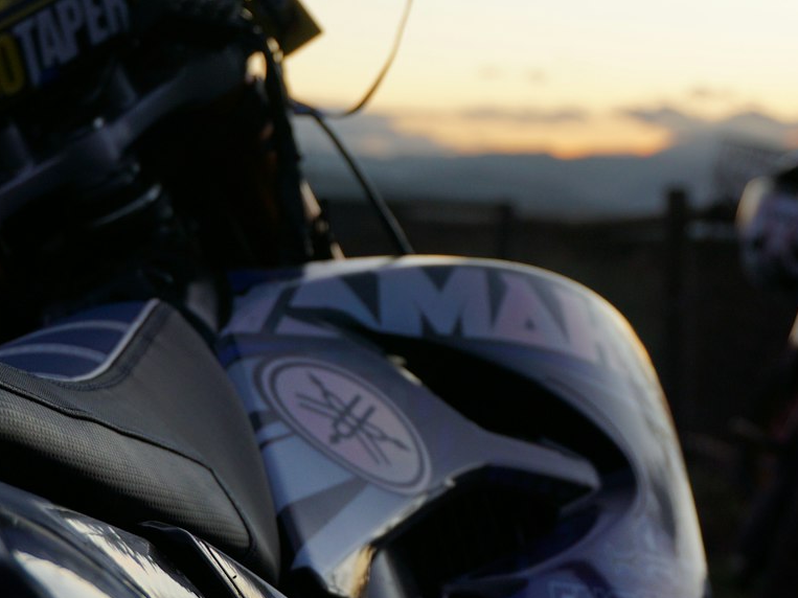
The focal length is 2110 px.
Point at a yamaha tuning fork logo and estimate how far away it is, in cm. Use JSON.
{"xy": [347, 422], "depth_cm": 138.1}
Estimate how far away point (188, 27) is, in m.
1.55
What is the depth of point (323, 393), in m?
1.39
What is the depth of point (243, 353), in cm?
141.2
